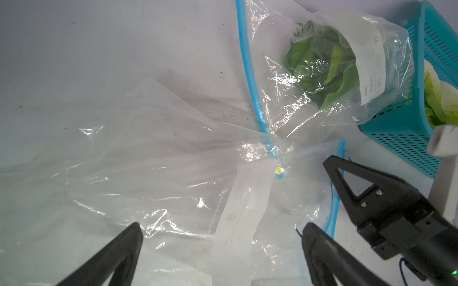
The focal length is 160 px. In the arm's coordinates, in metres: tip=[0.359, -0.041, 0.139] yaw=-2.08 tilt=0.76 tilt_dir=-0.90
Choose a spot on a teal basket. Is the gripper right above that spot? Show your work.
Teal basket: at (399, 128)
Spot straight below the gripper: (194, 203)
Offset right in the image ≈ 0.327 m
Offset up in the image ≈ 0.104 m
Image right, in the arm's axes = (cos(yaw), sin(yaw)) = (cos(-2.08), sin(-2.08)) = (-0.487, -0.873)
Image up, in the arm's axes = (-sin(yaw), cos(yaw)) = (0.873, -0.487)
Move = offset right · image right + offset up · image up = 0.327 · (-0.487, -0.873) + 0.104 · (0.873, -0.487) = (-0.068, -0.336) m
New position = tip + move = (0.359, -0.041) + (-0.068, -0.336) = (0.291, -0.377) m
Length of the move = √((-0.068)² + (-0.336)²) = 0.343 m
Lined up (within 0.02 m)? 0.343 ≥ 0.02, so no
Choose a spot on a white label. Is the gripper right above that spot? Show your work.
White label: at (229, 233)
Spot straight below the gripper: (194, 203)
Offset right in the image ≈ 0.049 m
Offset up in the image ≈ -0.039 m
Image right, in the arm's axes = (cos(yaw), sin(yaw)) = (cos(-2.08), sin(-2.08)) = (-0.487, -0.873)
Image up, in the arm's axes = (-sin(yaw), cos(yaw)) = (0.873, -0.487)
Move = offset right · image right + offset up · image up = 0.049 · (-0.487, -0.873) + (-0.039) · (0.873, -0.487) = (-0.058, -0.024) m
New position = tip + move = (0.359, -0.041) + (-0.058, -0.024) = (0.301, -0.065) m
Length of the move = √((-0.058)² + (-0.024)²) = 0.063 m
Lined up (within 0.02 m)? 0.063 ≥ 0.02, so no
